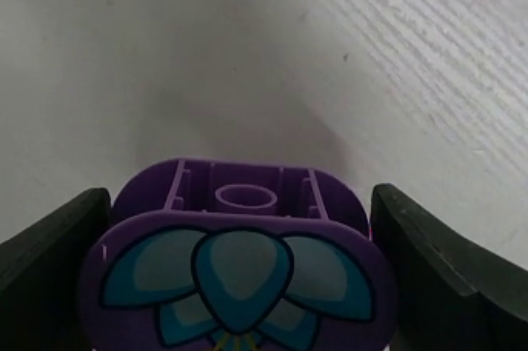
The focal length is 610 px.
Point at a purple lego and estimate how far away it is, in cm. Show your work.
Pixel: (236, 274)
Opposite edges: (83, 266), (393, 283)
Span in the image = sqrt((393 - 83)^2 + (283 - 266)^2) = 310 px
Physical span: about 5.6 cm
Depth = focal length * physical span / span in the image = 610 * 5.6 / 310 = 11.0 cm
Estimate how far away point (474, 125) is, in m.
0.165
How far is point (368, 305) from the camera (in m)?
0.109
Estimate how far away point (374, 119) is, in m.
0.165
